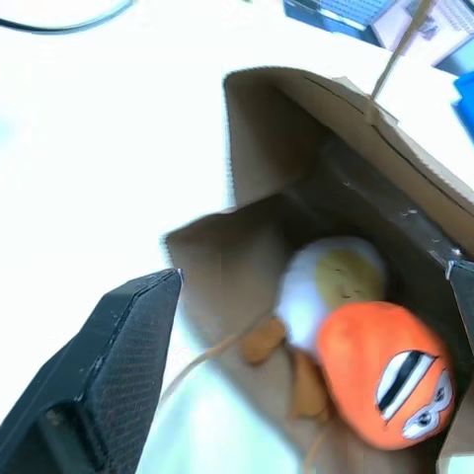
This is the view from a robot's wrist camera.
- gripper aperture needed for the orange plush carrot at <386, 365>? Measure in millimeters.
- ~67 mm
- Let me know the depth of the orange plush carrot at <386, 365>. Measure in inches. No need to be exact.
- ~8 in
